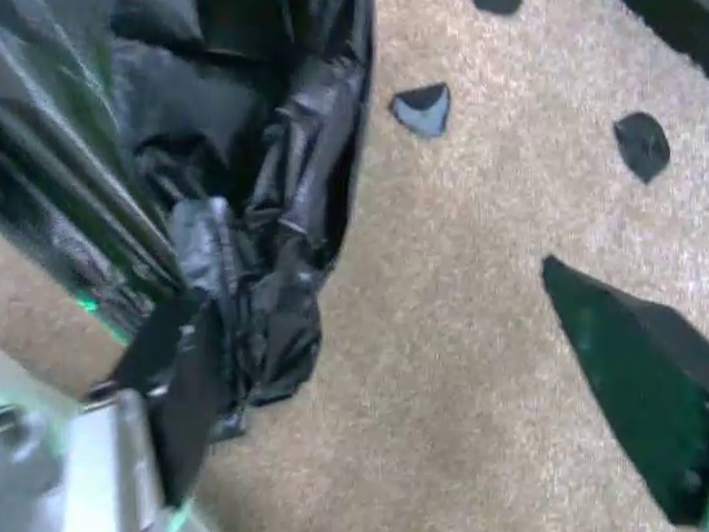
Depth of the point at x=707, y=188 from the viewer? 47.3 centimetres
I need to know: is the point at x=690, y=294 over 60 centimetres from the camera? No
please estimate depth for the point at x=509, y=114 46.7 centimetres
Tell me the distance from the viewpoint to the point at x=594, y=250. 44.3 centimetres
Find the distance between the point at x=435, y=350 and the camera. 40.5 centimetres
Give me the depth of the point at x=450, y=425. 39.2 centimetres
